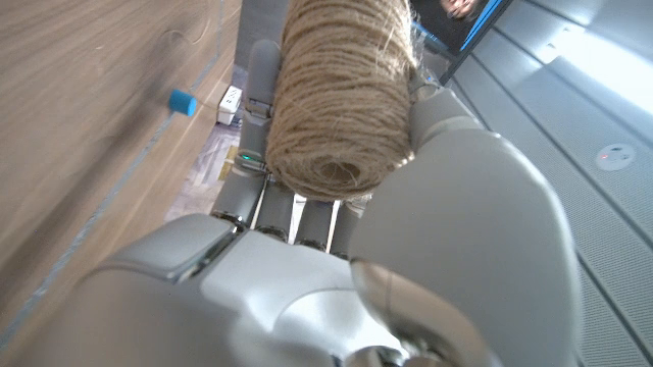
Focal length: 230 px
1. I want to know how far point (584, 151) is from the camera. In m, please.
1.062 m
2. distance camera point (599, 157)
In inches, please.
39.8 in
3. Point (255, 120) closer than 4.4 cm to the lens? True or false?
false
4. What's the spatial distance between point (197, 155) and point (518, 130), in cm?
168.6 cm
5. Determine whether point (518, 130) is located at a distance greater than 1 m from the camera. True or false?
true
